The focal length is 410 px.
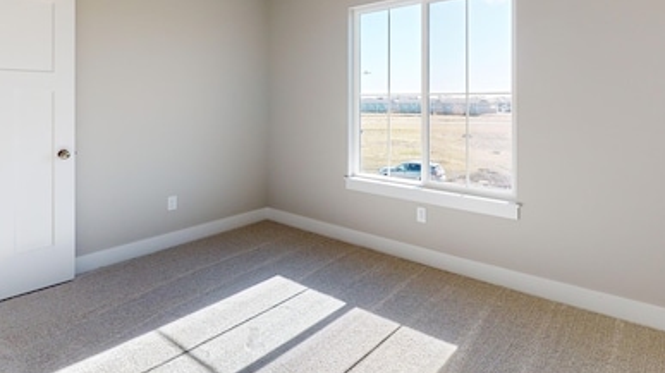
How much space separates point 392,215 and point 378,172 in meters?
0.44

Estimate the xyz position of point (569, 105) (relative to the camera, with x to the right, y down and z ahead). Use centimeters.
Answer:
(155, -53, 254)

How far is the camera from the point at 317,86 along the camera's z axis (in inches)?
162

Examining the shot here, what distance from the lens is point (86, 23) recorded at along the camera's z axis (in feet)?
10.6

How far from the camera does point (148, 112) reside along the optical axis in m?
3.75

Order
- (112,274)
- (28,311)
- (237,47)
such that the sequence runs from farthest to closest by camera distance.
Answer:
1. (237,47)
2. (112,274)
3. (28,311)

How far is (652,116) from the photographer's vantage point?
225 cm

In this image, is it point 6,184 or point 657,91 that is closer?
point 657,91

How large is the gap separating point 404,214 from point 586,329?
156 centimetres

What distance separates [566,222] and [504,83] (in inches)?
41.6

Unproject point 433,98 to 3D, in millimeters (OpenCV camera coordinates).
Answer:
(867, -751, 3353)

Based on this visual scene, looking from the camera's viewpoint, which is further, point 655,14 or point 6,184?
point 6,184

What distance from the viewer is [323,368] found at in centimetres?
221

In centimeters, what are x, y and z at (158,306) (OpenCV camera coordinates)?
(-112, 76, 289)

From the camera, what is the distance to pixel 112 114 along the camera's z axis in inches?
139

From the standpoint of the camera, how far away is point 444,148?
3.35 meters

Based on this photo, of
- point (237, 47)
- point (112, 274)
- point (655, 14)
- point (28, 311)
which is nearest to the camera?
point (655, 14)

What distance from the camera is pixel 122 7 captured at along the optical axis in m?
3.42

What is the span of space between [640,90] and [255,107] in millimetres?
3543

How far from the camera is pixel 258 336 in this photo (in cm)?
252

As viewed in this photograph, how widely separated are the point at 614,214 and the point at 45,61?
394 cm

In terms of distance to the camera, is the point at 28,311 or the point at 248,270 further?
the point at 248,270

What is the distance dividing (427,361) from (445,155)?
66.0 inches
